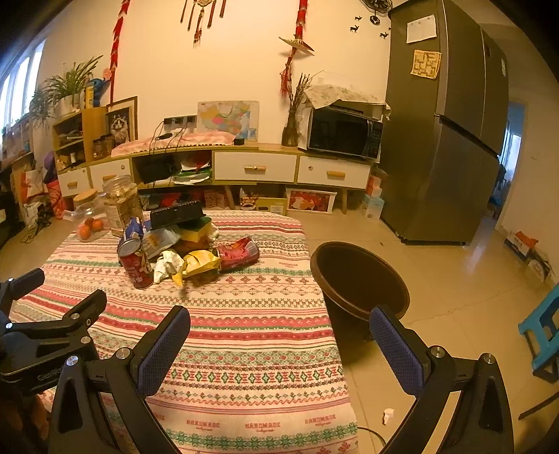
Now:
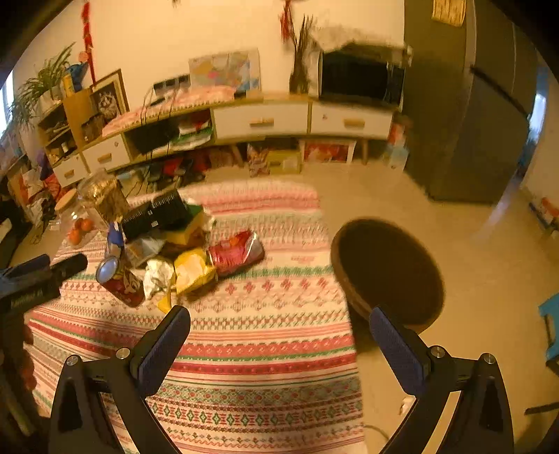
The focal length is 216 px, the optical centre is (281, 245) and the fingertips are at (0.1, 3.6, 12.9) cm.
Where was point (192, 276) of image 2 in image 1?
[202, 262]
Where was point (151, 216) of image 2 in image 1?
[176, 212]
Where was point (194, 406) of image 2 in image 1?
[191, 366]
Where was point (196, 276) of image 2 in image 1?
[206, 262]
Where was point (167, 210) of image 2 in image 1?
[191, 208]
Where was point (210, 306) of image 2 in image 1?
[213, 290]
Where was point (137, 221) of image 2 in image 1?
[163, 214]
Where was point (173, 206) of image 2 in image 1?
[196, 206]
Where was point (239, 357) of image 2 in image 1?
[235, 327]
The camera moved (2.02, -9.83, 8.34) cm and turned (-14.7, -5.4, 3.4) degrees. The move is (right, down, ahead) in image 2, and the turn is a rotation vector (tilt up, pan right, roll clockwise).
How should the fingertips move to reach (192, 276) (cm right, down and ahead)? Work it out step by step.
Match in image 1: (202, 262)
Lens distortion: small
Corrected for the turn = (202, 262) rotated by (14.7, 5.4, -3.4) degrees = (223, 210)
Disparity in y = 210 - 276 = -66 px
Pixels from centre = 210 - 245 = -35 px
Depth = (focal length * move down - pixels from centre * move ahead) / disparity = (216 * (-9.83) - (-35) * 8.34) / (-66) = (-2123.28 - (-291.9)) / (-66) = -1831.38 / (-66) = 27.7 cm
Right of the camera: about -12.2 cm
Down from the camera: about 4.3 cm
Offset = (right, down, depth) - fingertips = (-12.2, 4.3, 27.7) - (0.1, 3.6, 12.9) = (-12.3, 0.7, 14.8) cm
Is that point where the fingertips would close? no
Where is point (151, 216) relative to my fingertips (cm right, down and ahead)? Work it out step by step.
Match in image 1: (176, 212)
Lens distortion: large, but it has little effect on this depth
Corrected for the turn = (176, 212) rotated by (14.7, 5.4, -3.4) degrees = (190, 160)
Disparity in y = 160 - 216 = -56 px
Pixels from centre = 160 - 245 = -85 px
Depth = (focal length * move down - pixels from centre * move ahead) / disparity = (216 * (-9.83) - (-85) * 8.34) / (-56) = (-2123.28 - (-708.9)) / (-56) = -1414.38 / (-56) = 25.3 cm
Right of the camera: about -17.6 cm
Down from the camera: about -4.0 cm
Offset = (right, down, depth) - fingertips = (-17.6, -4.0, 25.3) - (0.1, 3.6, 12.9) = (-17.7, -7.6, 12.4) cm
Is that point where the fingertips would close? no
